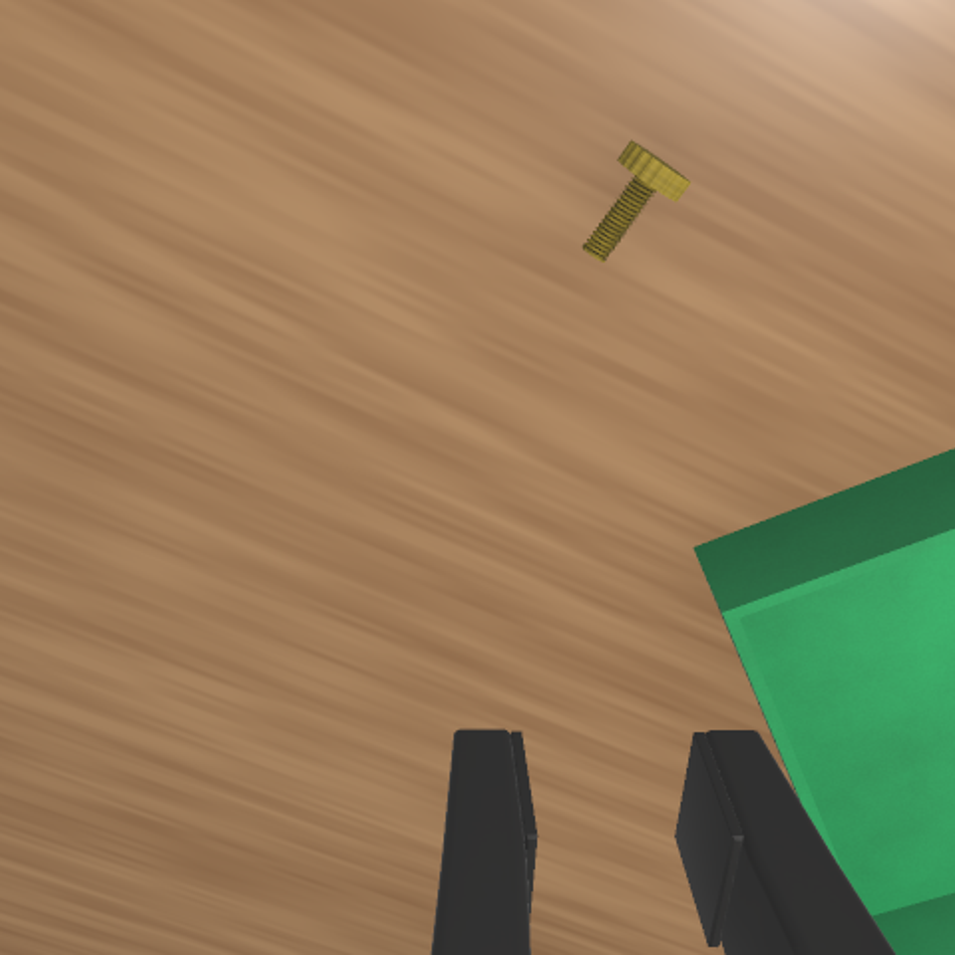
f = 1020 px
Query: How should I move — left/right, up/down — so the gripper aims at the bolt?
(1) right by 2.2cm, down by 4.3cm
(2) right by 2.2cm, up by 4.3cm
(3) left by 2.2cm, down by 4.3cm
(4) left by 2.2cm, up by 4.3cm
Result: (2)
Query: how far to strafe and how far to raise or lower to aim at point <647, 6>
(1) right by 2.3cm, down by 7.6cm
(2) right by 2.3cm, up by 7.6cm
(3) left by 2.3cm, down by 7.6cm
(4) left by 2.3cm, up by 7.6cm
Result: (2)
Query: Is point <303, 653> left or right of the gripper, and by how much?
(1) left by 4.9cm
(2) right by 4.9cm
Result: (1)
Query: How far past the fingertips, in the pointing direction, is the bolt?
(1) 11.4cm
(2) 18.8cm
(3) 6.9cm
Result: (1)
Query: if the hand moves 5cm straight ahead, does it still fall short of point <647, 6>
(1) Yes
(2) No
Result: (1)
